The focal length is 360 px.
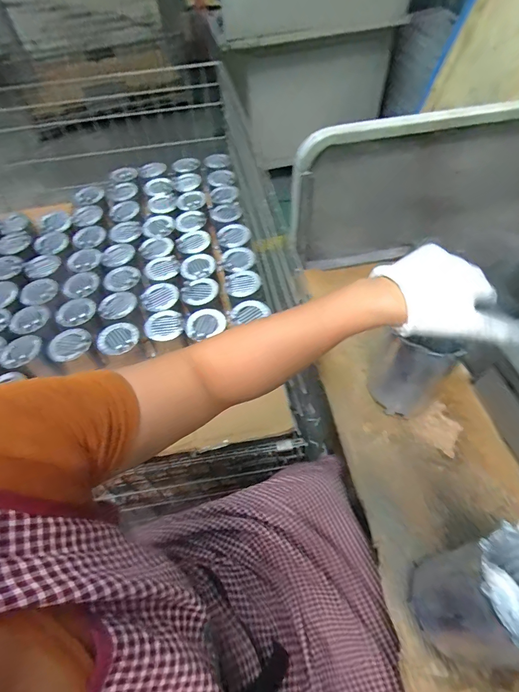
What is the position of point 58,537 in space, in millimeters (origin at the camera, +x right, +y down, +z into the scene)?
(-127, 121, 225)

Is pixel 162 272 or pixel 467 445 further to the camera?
pixel 162 272

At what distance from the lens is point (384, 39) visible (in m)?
1.616

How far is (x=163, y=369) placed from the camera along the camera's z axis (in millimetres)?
348

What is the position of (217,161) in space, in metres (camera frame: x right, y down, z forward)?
(-0.145, -0.637, 1.237)

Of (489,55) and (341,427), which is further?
(489,55)

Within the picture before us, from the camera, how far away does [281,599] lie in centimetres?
48.3

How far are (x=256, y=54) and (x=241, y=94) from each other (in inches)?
8.78

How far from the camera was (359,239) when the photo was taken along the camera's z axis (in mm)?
667

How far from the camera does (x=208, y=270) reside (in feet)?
2.969

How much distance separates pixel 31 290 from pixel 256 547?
81.2 cm

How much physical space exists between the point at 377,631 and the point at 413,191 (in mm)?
662

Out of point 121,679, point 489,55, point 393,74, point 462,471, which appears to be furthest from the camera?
point 393,74

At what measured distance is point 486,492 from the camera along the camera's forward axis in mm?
424

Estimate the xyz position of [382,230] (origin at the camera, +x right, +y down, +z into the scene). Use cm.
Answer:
(22.4, -21.1, 65.4)

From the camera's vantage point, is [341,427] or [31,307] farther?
[31,307]

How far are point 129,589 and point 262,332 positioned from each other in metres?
0.231

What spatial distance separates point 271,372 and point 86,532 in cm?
20.2

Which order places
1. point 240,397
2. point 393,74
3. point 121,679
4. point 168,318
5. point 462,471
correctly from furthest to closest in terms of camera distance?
point 393,74 > point 168,318 > point 462,471 > point 240,397 > point 121,679

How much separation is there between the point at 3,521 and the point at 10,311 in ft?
2.731

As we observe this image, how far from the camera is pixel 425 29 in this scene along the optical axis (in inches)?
61.38

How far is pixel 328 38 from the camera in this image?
1574 mm

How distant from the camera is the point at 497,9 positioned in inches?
48.50
